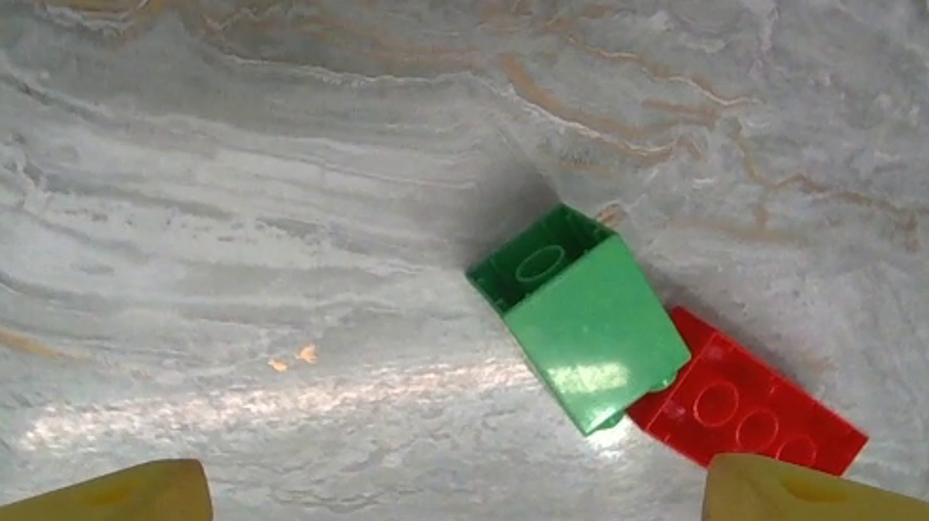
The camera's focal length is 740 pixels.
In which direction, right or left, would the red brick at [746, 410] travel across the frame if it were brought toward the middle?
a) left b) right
a)

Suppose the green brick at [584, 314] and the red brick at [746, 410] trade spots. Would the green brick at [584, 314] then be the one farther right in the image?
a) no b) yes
b)

